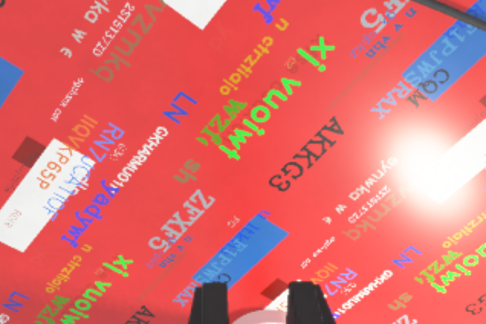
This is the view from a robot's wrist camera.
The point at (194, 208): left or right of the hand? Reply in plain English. Left, no doubt.
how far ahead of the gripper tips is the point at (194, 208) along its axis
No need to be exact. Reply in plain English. 310 millimeters in the pointing direction.
